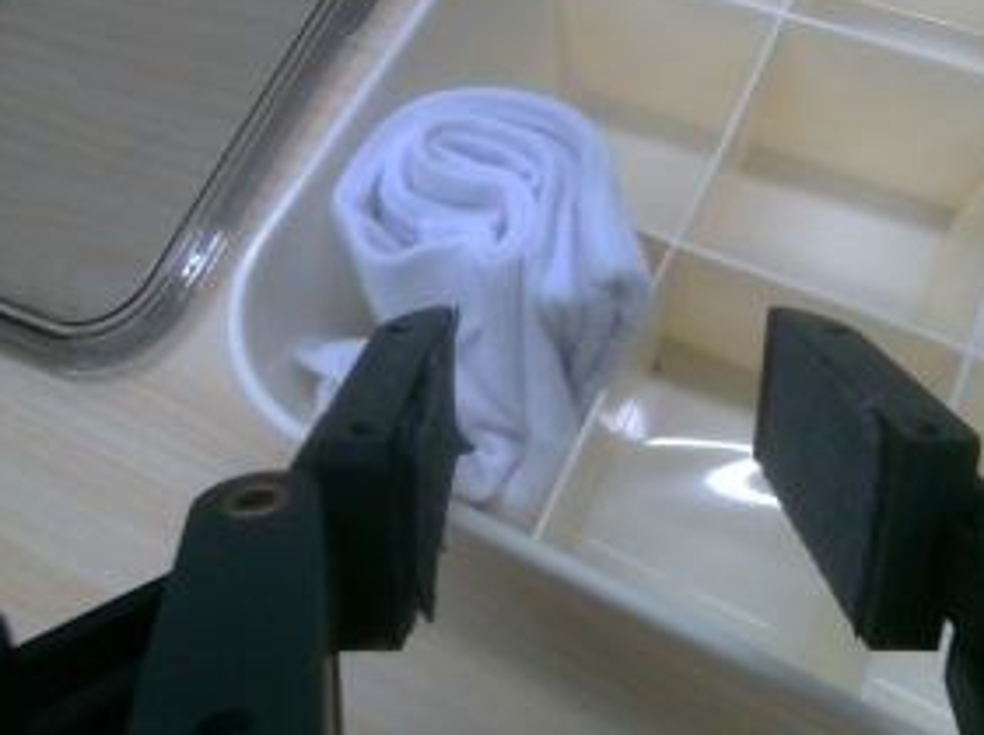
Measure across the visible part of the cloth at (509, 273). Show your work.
True size: about 6.7 cm
Edge pixels: (428, 96), (579, 424)
Size in pixels = sqrt((579 - 428)^2 + (424 - 96)^2) = 361 px
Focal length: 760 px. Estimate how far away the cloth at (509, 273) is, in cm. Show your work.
Depth = focal length * true size / size in pixels = 760 * 6.7 / 361 = 14.1 cm
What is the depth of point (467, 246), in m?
0.127
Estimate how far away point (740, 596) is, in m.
0.171
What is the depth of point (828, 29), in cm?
16.8
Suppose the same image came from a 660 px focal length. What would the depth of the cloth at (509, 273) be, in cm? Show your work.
Depth = focal length * true size / size in pixels = 660 * 6.7 / 361 = 12.2 cm
